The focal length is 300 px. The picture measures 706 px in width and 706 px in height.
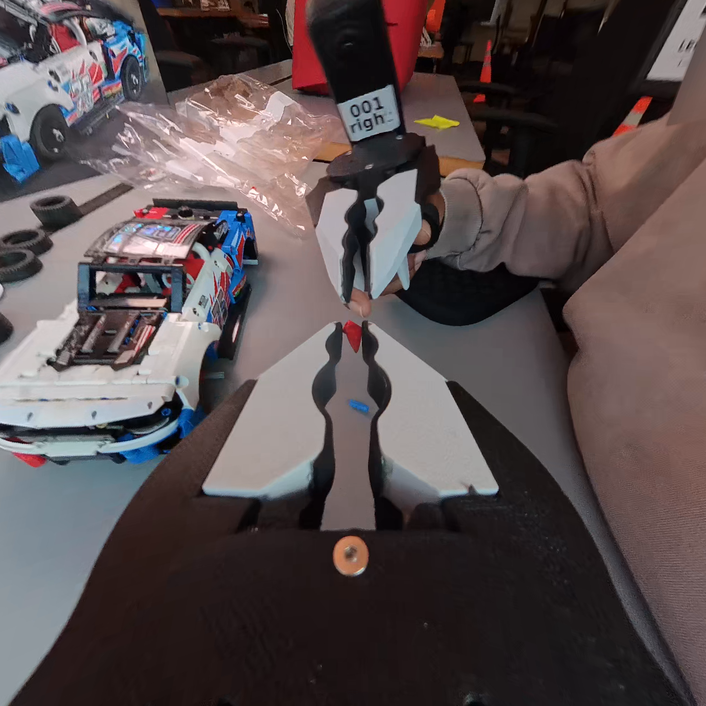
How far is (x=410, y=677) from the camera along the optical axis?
38 mm

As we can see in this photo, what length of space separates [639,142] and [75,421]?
1.546 feet

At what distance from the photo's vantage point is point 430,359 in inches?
10.42

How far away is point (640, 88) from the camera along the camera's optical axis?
51.1 centimetres

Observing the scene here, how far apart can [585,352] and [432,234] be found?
5.99 inches

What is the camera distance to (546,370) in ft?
0.871

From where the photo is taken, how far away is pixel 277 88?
34.64 inches

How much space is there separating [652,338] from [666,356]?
0.053 ft

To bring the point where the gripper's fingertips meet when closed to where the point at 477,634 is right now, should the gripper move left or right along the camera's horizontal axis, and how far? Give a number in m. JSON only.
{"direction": "right", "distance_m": 0.018}

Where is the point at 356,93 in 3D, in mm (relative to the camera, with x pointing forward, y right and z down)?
(203, 2, -177)

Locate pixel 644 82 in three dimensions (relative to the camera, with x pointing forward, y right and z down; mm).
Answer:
(506, 497, -463)

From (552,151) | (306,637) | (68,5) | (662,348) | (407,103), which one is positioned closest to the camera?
(306,637)

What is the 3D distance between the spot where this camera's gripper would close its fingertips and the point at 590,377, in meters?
0.190

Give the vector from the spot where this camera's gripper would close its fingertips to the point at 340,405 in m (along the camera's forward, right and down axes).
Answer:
(0.076, -0.010, 0.055)

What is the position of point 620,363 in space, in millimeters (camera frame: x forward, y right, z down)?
(202, 183, 7)

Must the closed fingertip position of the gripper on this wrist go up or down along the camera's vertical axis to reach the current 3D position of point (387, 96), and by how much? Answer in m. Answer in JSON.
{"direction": "up", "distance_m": 0.163}

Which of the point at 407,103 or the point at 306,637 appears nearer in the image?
the point at 306,637

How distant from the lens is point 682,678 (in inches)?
5.62

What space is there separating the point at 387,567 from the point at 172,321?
0.707ft

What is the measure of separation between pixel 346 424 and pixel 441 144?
628 mm

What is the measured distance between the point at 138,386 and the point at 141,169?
463 mm

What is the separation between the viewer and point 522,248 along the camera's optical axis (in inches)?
12.02

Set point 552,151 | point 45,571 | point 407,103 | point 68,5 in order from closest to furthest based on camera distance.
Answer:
point 45,571 → point 68,5 → point 407,103 → point 552,151

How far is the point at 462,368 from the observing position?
0.260 metres

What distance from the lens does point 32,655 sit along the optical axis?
13.2cm

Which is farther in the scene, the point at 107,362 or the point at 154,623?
the point at 107,362

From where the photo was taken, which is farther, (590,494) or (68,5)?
(68,5)
